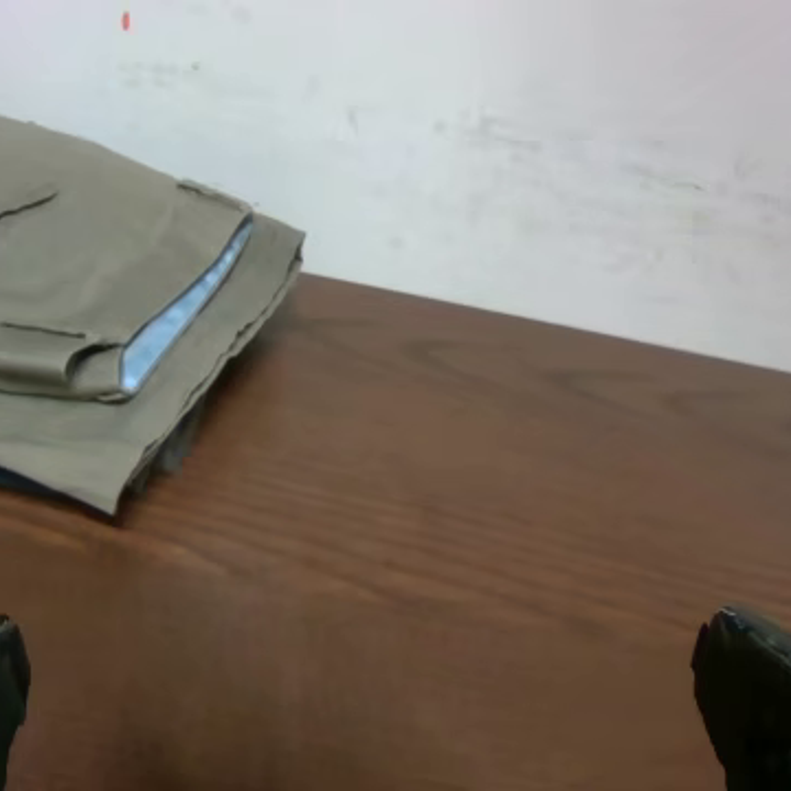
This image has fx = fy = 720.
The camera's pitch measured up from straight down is 59°.
